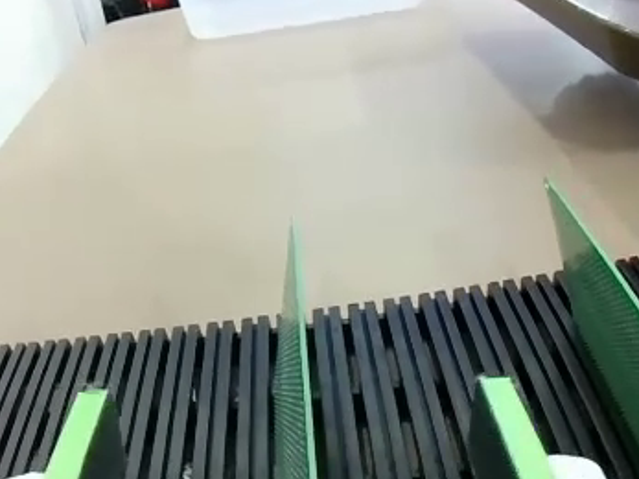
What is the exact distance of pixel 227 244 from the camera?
36.5 centimetres

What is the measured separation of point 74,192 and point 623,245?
1.189 feet

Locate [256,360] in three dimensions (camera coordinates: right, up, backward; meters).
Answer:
(-0.025, -0.050, -0.270)

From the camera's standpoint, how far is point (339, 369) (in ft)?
0.85

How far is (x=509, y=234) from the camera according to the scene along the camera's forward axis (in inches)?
13.30

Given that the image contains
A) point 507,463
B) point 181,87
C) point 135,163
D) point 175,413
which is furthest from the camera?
point 181,87

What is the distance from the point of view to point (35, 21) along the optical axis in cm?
178.1

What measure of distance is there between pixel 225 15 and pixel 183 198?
40.3 centimetres

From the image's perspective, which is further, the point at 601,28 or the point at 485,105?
the point at 485,105

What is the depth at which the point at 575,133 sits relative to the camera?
1.410 feet

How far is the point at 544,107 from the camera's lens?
475 millimetres

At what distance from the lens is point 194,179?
44.4 centimetres

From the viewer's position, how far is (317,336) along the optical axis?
0.906 feet

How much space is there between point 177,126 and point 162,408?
0.33 m

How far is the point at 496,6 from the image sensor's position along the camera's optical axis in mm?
740

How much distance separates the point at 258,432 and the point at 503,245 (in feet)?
0.54

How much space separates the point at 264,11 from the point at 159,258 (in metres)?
0.48

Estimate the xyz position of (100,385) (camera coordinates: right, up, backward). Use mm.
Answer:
(-90, -62, -262)

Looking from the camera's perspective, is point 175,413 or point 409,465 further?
point 175,413

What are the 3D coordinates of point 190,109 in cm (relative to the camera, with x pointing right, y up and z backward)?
(-11.2, 11.3, -56.5)

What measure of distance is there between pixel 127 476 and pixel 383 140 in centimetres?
30.1

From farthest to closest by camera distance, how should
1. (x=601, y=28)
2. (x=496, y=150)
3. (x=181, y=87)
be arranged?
(x=181, y=87) > (x=496, y=150) > (x=601, y=28)

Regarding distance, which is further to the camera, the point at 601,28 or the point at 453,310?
the point at 601,28
